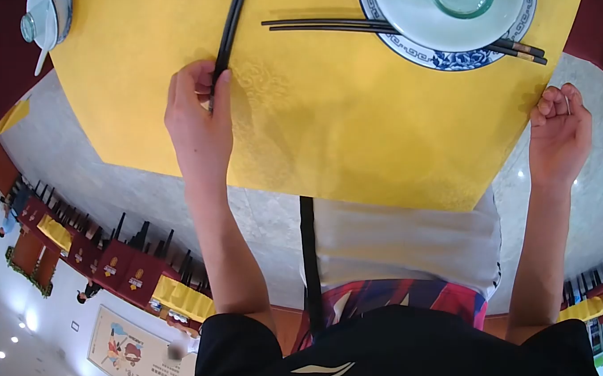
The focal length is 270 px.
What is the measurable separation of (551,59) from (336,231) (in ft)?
1.477

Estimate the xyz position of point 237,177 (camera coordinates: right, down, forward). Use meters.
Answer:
(-0.106, -0.016, 0.447)

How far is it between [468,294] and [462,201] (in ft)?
0.594

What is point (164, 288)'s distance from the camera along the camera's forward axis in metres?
2.686

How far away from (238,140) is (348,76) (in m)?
0.181

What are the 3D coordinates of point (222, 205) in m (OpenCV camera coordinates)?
(-0.090, 0.021, 0.304)

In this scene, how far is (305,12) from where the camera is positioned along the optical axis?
21.7cm

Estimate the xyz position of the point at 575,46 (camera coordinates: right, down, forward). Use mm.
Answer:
(604, -310, 306)

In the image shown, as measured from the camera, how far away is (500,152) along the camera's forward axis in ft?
0.939

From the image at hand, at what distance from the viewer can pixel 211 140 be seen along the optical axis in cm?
27.0

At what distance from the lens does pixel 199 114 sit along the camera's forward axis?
0.255 metres

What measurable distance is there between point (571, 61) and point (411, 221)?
3.684 feet

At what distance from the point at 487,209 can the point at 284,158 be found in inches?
16.21

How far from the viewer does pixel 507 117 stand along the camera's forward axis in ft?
0.798

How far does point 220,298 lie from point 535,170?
0.442m

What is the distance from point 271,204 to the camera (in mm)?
1971

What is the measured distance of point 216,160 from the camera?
28.0 cm

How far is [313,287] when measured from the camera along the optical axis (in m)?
0.496

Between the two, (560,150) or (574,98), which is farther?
(560,150)
